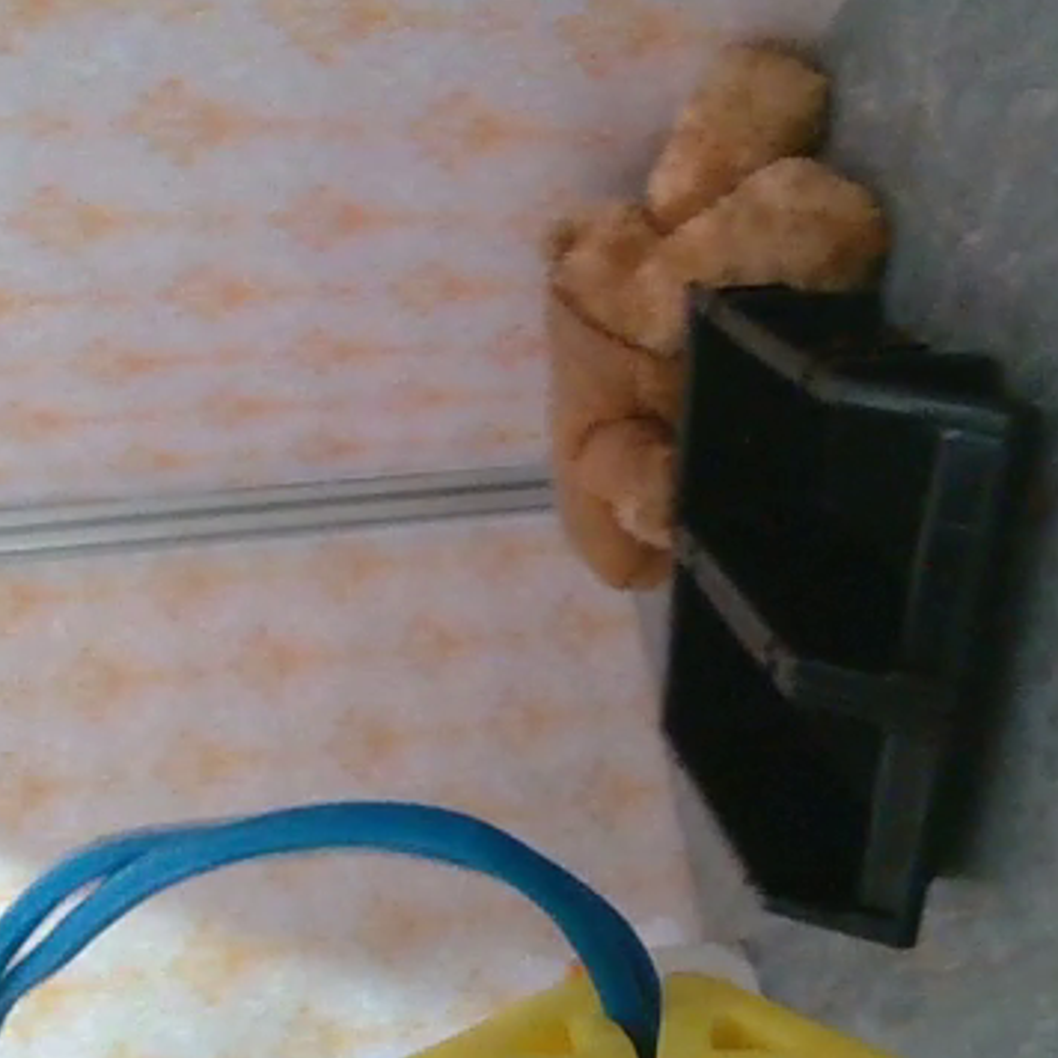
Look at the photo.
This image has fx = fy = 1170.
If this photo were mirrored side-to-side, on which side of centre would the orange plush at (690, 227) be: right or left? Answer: left
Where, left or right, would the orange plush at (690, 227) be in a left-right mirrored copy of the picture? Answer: left
